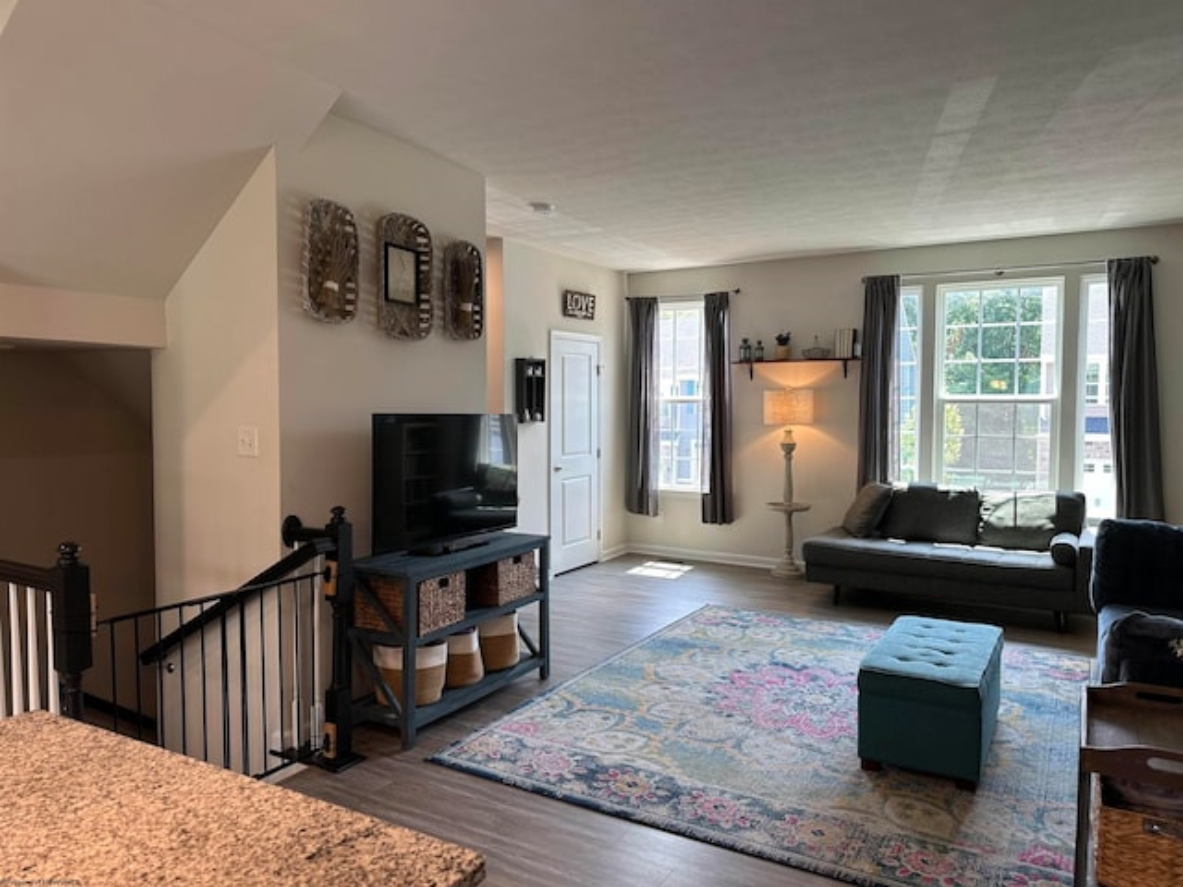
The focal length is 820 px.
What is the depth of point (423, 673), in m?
3.65
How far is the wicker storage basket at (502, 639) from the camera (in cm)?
413.3
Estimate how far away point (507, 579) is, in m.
4.06
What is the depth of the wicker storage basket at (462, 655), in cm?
390.2
